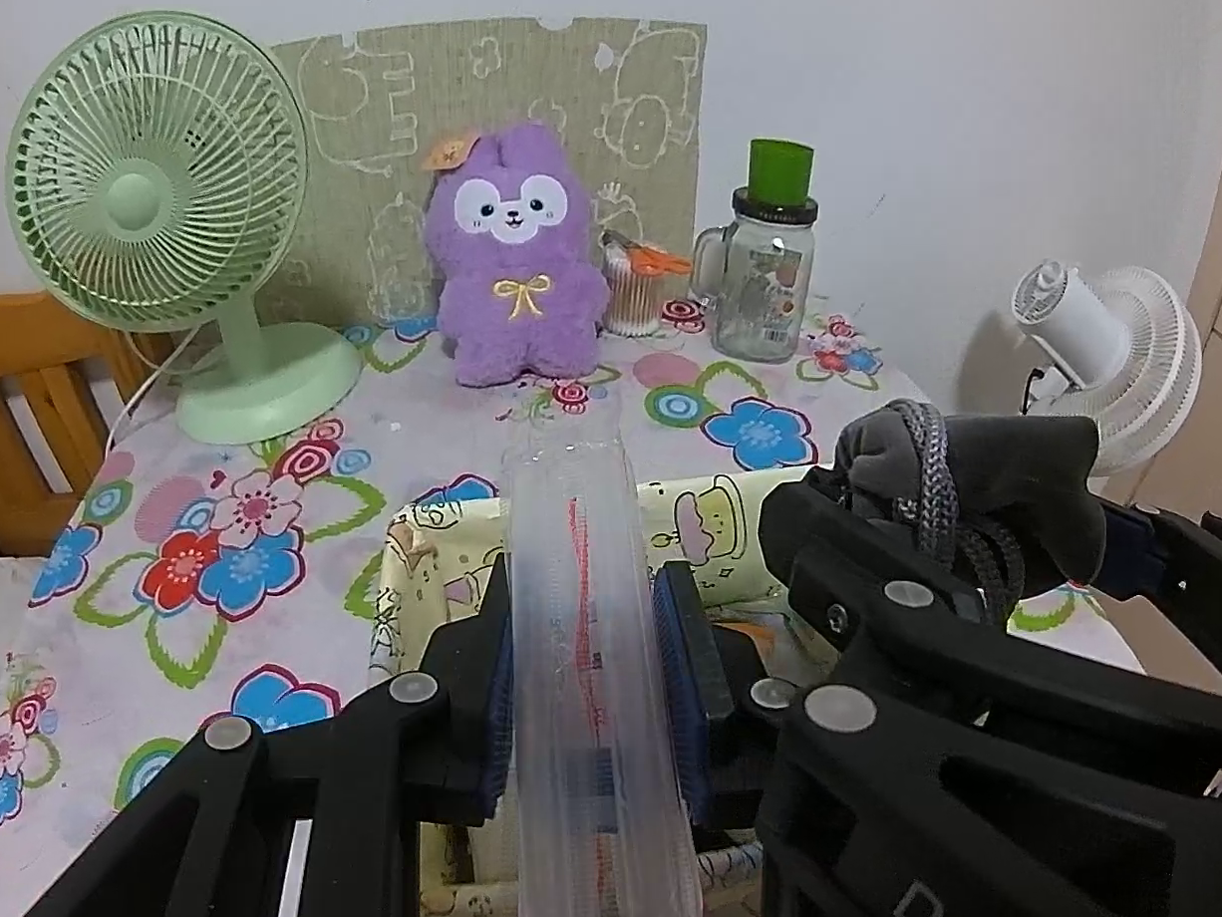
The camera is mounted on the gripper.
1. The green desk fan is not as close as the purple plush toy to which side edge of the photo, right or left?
right
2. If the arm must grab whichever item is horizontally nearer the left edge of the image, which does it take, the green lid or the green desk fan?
the green desk fan
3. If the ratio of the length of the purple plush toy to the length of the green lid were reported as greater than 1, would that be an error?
no
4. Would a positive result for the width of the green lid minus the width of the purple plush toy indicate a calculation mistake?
yes
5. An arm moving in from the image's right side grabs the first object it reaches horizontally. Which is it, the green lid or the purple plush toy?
the green lid
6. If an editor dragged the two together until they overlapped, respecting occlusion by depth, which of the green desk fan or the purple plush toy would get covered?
the purple plush toy
